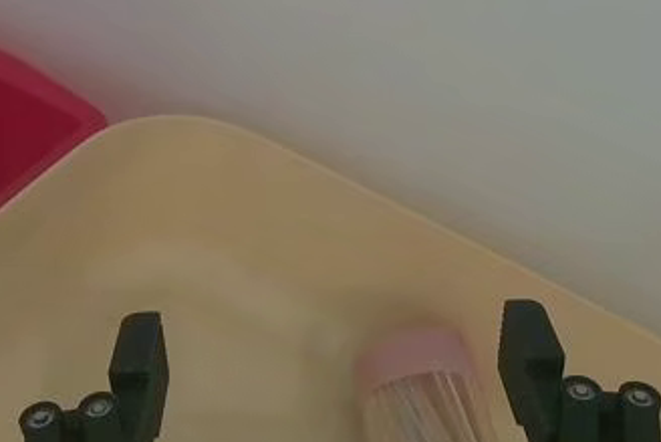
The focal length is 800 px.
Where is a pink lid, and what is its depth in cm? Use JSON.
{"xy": [416, 354], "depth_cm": 32.4}
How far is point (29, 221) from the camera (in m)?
0.270
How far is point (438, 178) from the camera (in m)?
0.317
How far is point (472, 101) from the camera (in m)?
0.291
